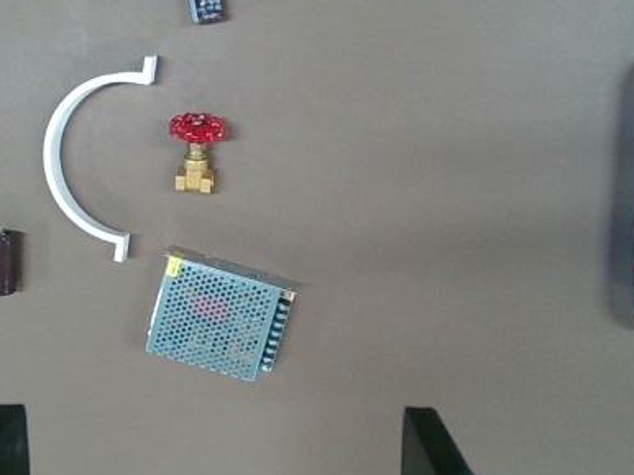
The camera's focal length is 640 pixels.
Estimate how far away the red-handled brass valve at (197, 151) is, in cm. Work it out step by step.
Actual size ≈ 7.3 cm
Edges: (197, 114), (197, 191)
Size in pixels = 191 - 114 = 77 px
Depth = focal length × actual size / size in pixels = 640 × 7.3 / 77 = 60.7 cm
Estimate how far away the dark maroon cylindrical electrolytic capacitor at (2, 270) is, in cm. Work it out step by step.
Actual size ≈ 6.4 cm
Edges: (2, 230), (2, 295)
Size in pixels = 295 - 230 = 65 px
Depth = focal length × actual size / size in pixels = 640 × 6.4 / 65 = 63.0 cm
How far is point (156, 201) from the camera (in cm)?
62.9
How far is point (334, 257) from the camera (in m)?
0.627
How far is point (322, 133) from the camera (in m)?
0.609
